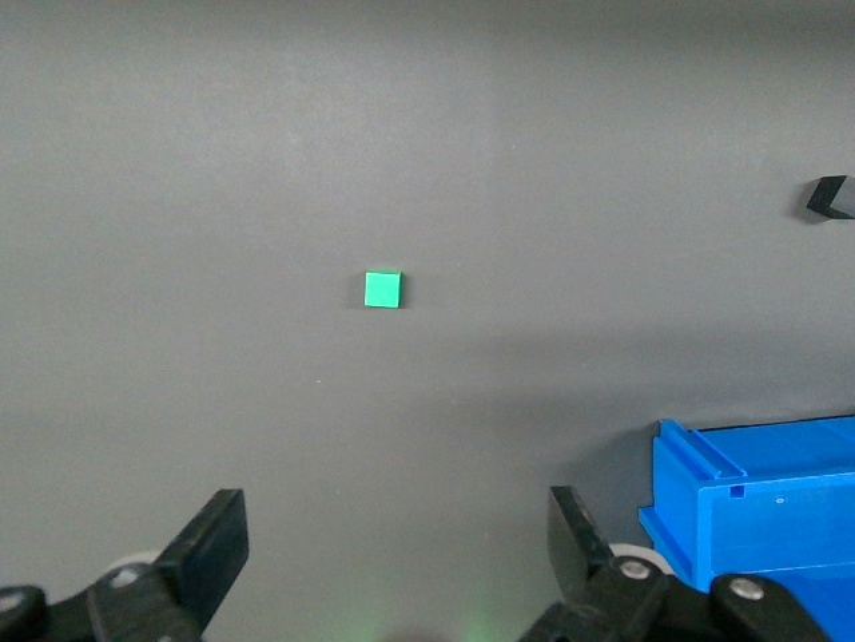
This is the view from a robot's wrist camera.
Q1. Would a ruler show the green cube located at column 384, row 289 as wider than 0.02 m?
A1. yes

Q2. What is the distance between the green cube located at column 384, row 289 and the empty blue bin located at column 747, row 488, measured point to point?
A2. ~0.396 m

